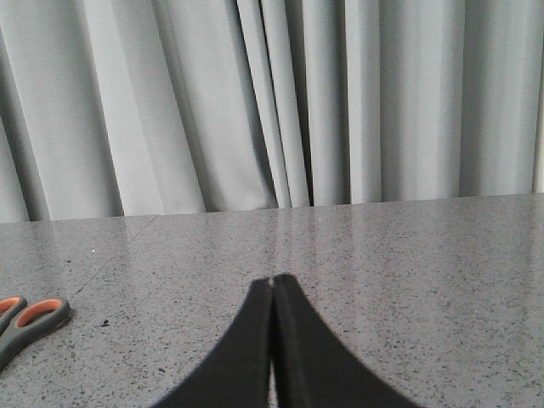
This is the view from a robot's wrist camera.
Getting the TCP in line with the scissors @ (25, 323) takes 21 cm left and 16 cm down.
Judging by eye, the scissors @ (25, 323) are 36 cm from the camera.
